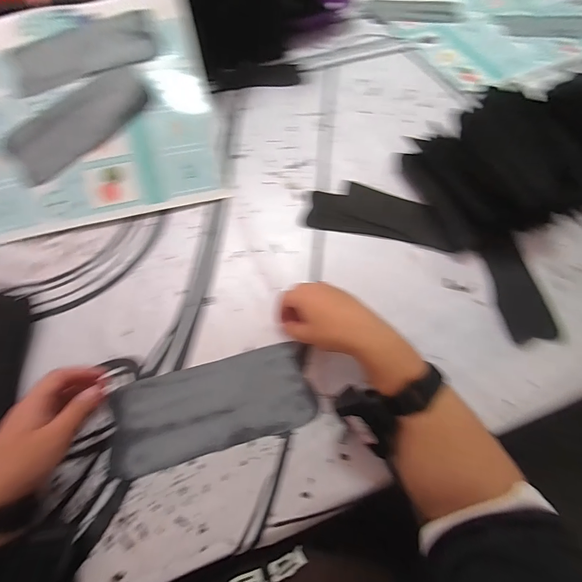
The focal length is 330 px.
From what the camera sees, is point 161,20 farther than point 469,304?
Yes

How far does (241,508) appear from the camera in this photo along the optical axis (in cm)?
33.5

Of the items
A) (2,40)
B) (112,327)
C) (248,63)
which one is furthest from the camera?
(248,63)

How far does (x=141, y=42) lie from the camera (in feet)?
1.760

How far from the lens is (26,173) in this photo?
19.17 inches

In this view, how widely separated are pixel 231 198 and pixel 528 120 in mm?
480

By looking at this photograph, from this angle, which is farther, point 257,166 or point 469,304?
point 257,166

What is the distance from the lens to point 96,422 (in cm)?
37.4

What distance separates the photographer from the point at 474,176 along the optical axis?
0.519m

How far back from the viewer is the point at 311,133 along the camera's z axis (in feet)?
1.966

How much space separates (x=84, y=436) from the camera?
36.8 cm

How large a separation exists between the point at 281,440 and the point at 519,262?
0.406m

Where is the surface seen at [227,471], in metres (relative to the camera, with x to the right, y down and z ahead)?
(-0.067, 0.189, 0.350)

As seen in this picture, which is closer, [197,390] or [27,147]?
[197,390]

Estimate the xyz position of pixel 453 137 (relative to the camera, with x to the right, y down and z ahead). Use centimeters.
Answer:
(26.8, -25.3, 55.2)

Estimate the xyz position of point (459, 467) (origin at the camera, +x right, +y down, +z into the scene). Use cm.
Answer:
(15.2, 16.0, 30.3)

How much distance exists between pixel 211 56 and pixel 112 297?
0.503 m

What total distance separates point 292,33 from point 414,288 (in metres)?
0.655

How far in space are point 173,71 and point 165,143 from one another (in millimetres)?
130

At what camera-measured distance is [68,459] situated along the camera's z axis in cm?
35.6

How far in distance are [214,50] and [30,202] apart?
429mm

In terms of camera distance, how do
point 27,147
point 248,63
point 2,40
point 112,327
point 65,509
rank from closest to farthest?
1. point 65,509
2. point 112,327
3. point 27,147
4. point 2,40
5. point 248,63

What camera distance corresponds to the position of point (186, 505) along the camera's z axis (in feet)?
1.106
